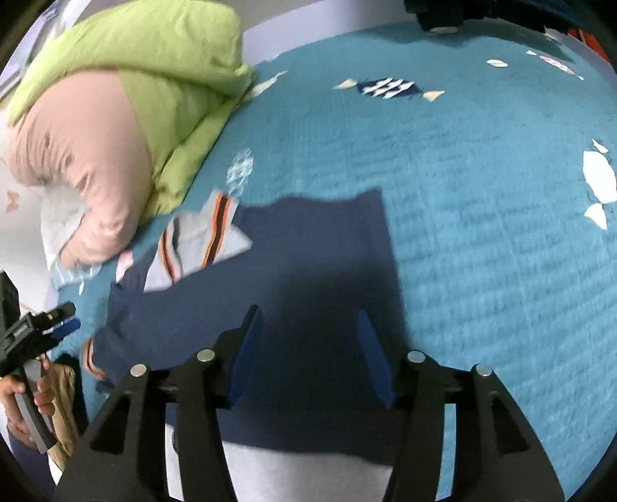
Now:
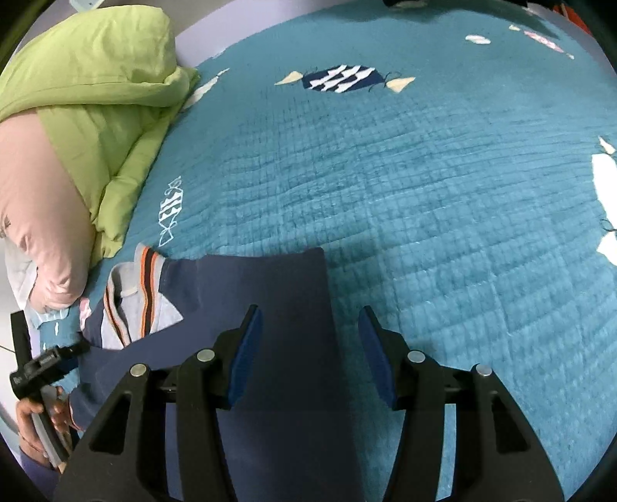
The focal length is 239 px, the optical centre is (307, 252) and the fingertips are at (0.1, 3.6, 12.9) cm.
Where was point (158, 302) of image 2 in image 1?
[227, 236]
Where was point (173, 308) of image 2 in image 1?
[245, 237]
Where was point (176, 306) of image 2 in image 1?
[249, 234]
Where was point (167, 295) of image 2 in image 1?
[240, 226]
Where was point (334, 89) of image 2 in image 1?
[382, 95]
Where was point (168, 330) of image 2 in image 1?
[229, 264]
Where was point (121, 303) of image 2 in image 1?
[177, 247]
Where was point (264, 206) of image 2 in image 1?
[332, 169]
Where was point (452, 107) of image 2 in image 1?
[474, 113]
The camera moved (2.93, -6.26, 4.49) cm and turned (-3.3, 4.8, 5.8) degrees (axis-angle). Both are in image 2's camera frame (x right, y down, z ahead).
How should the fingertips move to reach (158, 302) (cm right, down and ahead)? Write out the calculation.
In image 1: (227, 236)
Lens distortion: too large to triangulate
Estimated depth ~ 17.6 cm
Right of the camera ~ -13.1 cm
Down from the camera ~ 4.4 cm
Offset = (right, down, depth) - fingertips = (-13.1, 4.4, 17.6) - (0.1, 3.6, 12.9) = (-13.2, 0.8, 4.7) cm
Between the fingers? no
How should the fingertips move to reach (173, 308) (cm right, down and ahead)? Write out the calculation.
In image 1: (245, 237)
Lens distortion: too large to triangulate
Estimated depth ~ 16.9 cm
Right of the camera ~ -10.9 cm
Down from the camera ~ 4.6 cm
Offset = (right, down, depth) - fingertips = (-10.9, 4.6, 16.9) - (0.1, 3.6, 12.9) = (-11.0, 1.0, 4.0) cm
Between the fingers? no
